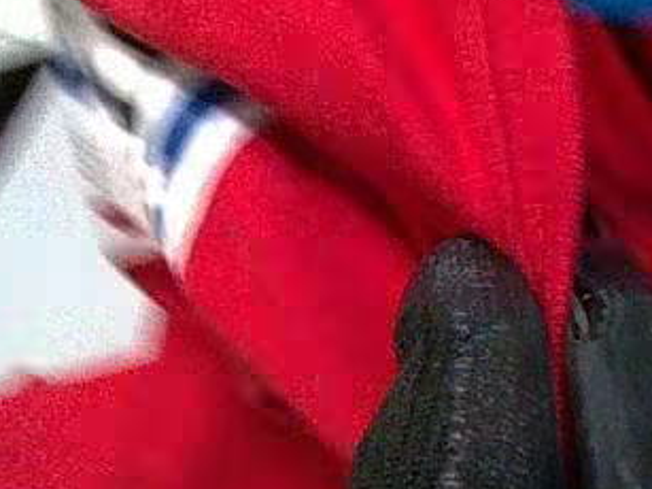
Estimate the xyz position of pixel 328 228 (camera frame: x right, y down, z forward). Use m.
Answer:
(0.001, -0.002, 0.127)

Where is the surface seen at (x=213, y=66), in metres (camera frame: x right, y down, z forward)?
(-0.016, -0.025, 0.126)

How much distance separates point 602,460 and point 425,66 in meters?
0.05

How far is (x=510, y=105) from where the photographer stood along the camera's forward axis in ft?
0.29

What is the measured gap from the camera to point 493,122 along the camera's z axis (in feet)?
0.28

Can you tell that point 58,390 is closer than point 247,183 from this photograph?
No

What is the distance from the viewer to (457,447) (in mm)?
62

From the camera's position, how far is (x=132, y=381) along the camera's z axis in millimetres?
382

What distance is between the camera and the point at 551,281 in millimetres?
75

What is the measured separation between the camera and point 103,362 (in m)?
0.43

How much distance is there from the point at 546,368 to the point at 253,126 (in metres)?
0.08

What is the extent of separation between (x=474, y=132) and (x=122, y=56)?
97mm

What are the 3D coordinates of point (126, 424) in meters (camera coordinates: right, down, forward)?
(-0.078, 0.072, 0.365)

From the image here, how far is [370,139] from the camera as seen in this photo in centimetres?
9.8

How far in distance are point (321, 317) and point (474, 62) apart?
4.9 centimetres

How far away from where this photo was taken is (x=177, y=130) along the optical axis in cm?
15.4

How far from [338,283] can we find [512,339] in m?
0.06

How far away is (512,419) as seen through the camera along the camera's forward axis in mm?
63
